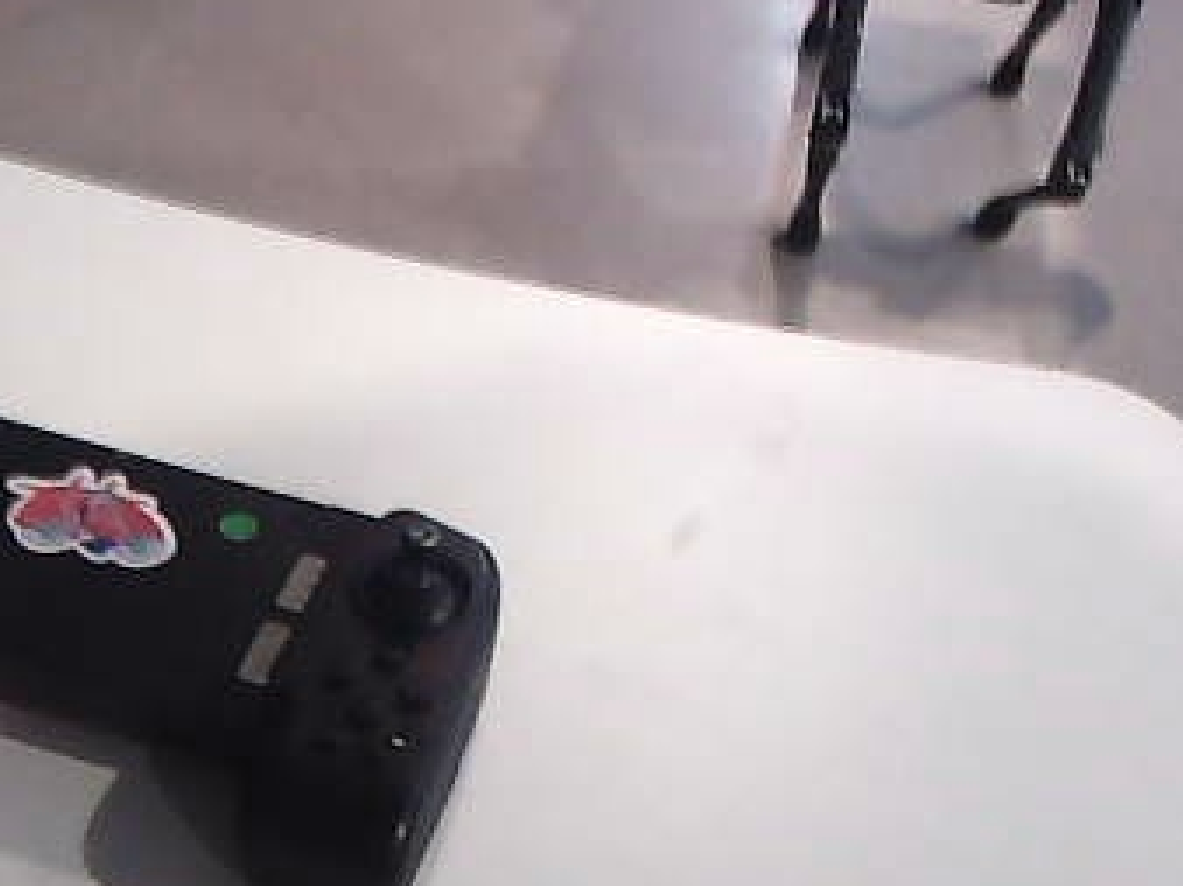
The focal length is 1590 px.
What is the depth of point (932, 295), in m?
1.797
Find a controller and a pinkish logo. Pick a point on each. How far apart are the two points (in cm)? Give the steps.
Controller: pixel (292, 639), depth ≈ 38.0 cm
Pinkish logo: pixel (89, 516), depth ≈ 41.6 cm
Gap in the image plane ≈ 6.3 cm
Depth gap = 41.6 - 38.0 = 3.6 cm
Total distance = sqrt(gap in the image plane^2 + depth gap^2) = sqrt(6.3^2 + 3.6^2) = 7.3 cm
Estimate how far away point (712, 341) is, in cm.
54.1
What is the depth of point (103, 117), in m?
1.991
